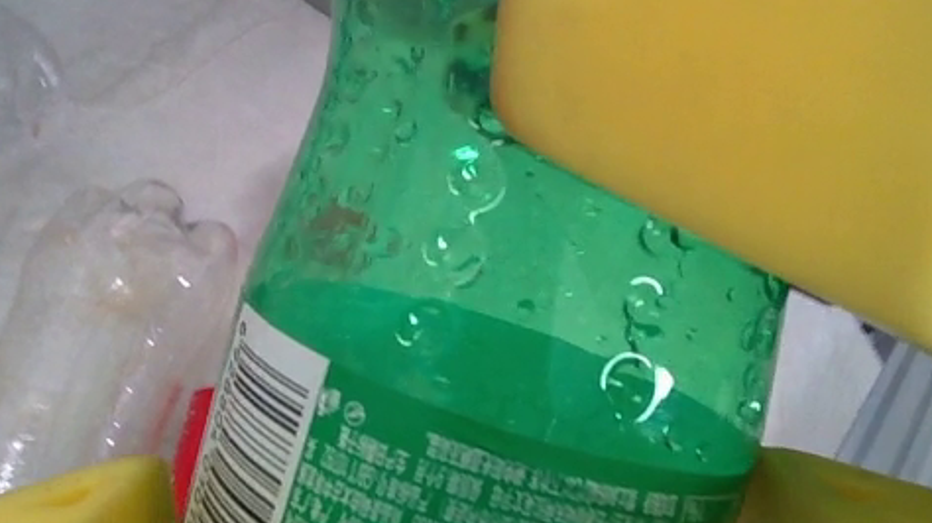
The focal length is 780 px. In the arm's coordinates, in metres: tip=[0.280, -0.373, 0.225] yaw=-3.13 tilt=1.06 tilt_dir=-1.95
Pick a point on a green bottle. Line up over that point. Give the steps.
Green bottle: at (482, 439)
Spot straight below the gripper: (453, 497)
Error right in the image ~ -0.016 m, after correcting for the viewing angle (in raw pixels, the point is right of the landing spot)
Error up in the image ~ 0.000 m
Image right, in the arm's axes = (cos(yaw), sin(yaw)) = (cos(-3.13), sin(-3.13)) = (-1.000, -0.012)
Image up, in the arm's axes = (-sin(yaw), cos(yaw)) = (0.012, -1.000)
Move = error right * image right + error up * image up = -0.016 * (-1.000, -0.012) + 0.000 * (0.012, -1.000) = (0.016, 0.000) m
Goal = tip + move = (0.280, -0.373) + (0.016, 0.000) = (0.296, -0.373) m
Length of the move = sqrt(0.016**2 + 0.000**2) = 0.016 m
Already lined up (within 0.02 m)? 0.016 < 0.02, so yes
